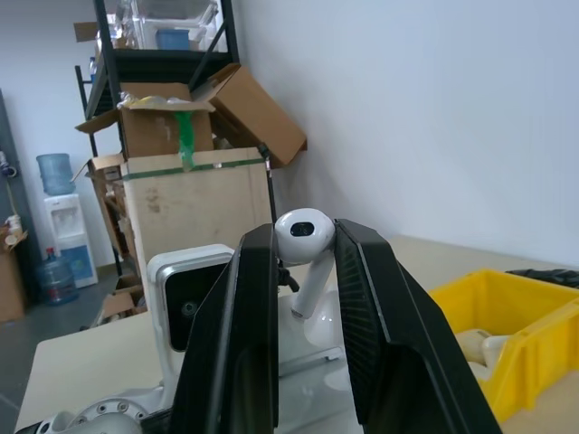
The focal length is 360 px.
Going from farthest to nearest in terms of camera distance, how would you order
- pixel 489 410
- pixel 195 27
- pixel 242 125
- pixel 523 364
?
1. pixel 195 27
2. pixel 242 125
3. pixel 523 364
4. pixel 489 410

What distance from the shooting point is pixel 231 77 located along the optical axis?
104.5 centimetres

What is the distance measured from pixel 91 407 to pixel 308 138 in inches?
42.48

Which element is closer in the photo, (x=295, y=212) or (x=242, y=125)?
(x=295, y=212)

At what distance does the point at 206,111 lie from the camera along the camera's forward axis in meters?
1.047

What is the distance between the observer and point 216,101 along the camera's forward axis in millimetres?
1036

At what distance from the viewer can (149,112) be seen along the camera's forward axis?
0.987m

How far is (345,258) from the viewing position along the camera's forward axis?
0.085m

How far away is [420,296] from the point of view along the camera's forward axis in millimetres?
67

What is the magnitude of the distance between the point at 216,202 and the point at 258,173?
158mm

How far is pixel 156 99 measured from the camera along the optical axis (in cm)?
97.2

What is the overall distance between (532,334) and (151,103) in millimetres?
945

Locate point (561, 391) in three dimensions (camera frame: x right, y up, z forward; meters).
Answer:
(0.269, -0.169, 0.343)

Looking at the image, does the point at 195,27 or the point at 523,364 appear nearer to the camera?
the point at 523,364

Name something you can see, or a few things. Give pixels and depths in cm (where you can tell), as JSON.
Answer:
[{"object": "case", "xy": [317, 330]}, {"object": "earbuds", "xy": [300, 233], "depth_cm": 10.1}]

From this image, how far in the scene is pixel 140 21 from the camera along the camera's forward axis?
51.36 inches

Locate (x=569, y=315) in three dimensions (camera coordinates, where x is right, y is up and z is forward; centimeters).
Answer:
(26.5, -9.1, 32.8)

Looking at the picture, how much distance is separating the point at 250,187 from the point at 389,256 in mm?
1047
